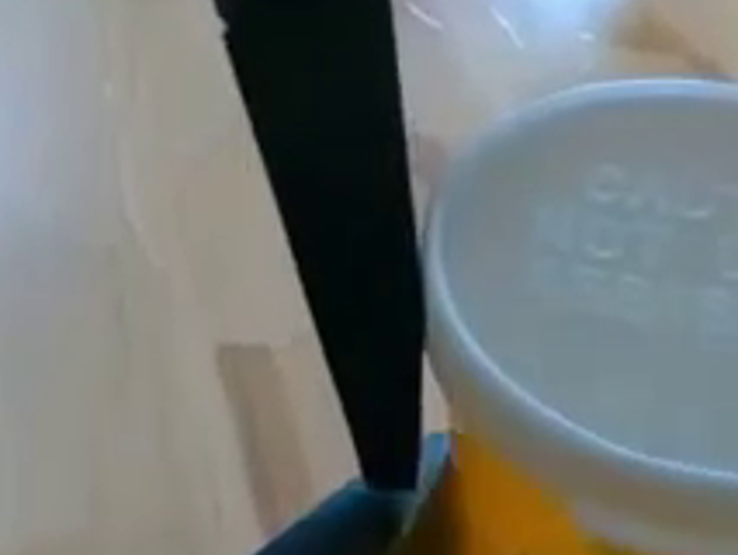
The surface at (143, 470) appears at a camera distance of 0.194 m.
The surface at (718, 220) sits 0.083 m from the camera.
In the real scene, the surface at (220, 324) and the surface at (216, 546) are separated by 0.050 m, point to point.
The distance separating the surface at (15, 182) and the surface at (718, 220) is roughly 0.185 m.
